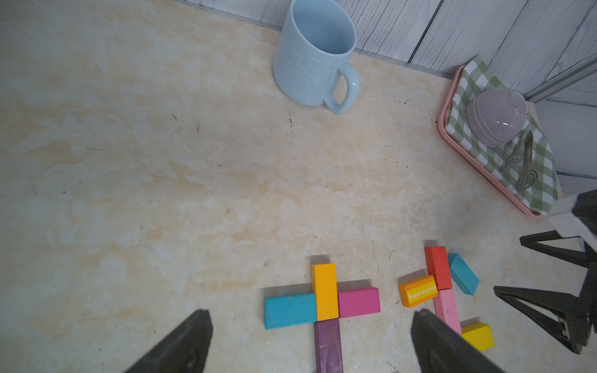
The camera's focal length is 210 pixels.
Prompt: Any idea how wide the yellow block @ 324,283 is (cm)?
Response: 2.9 cm

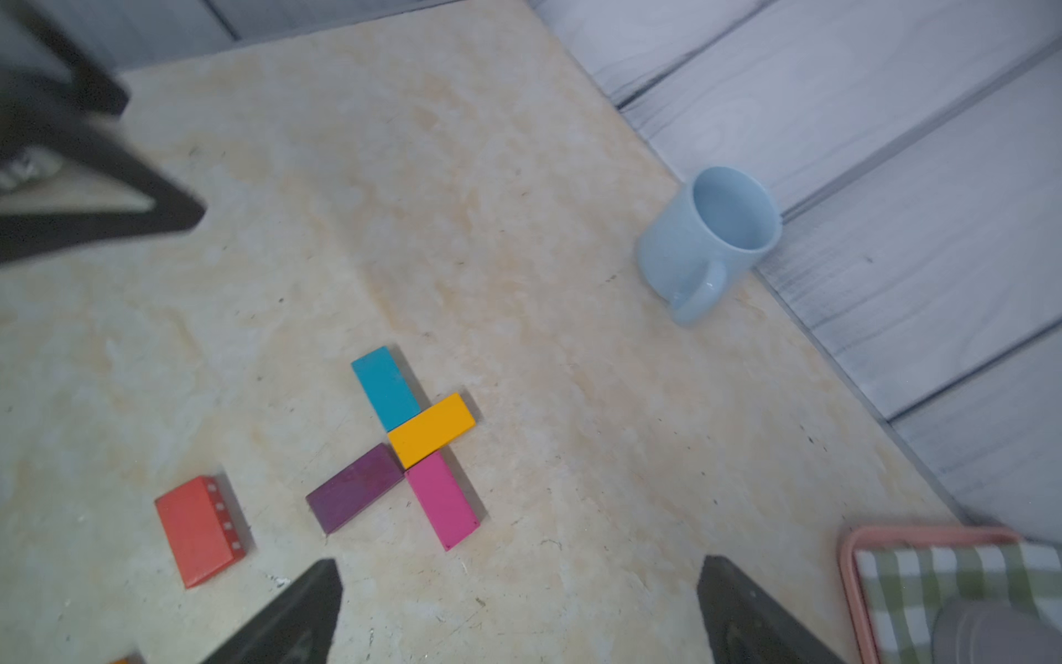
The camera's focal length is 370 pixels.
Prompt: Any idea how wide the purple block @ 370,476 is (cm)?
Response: 2.9 cm

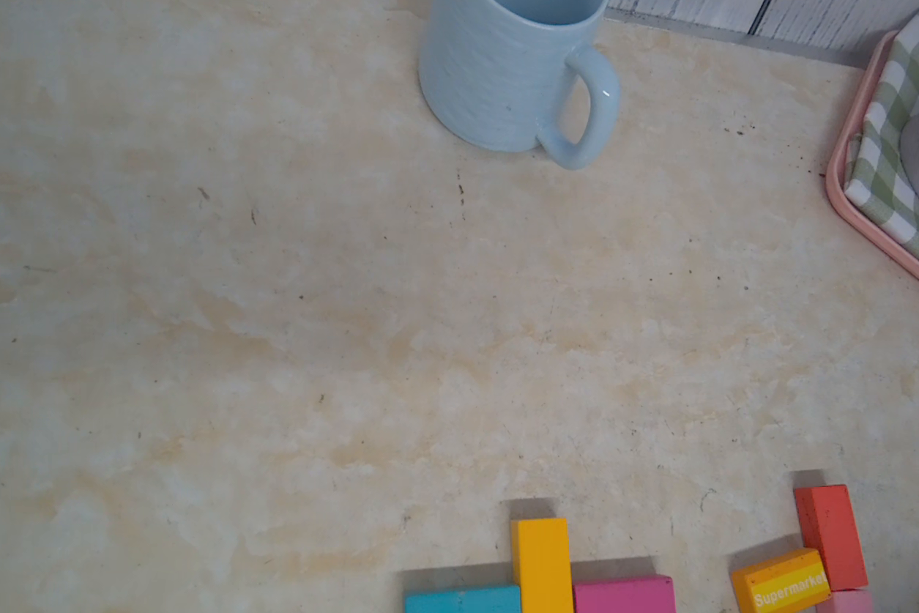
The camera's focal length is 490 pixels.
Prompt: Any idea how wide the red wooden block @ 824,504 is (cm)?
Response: 3.4 cm

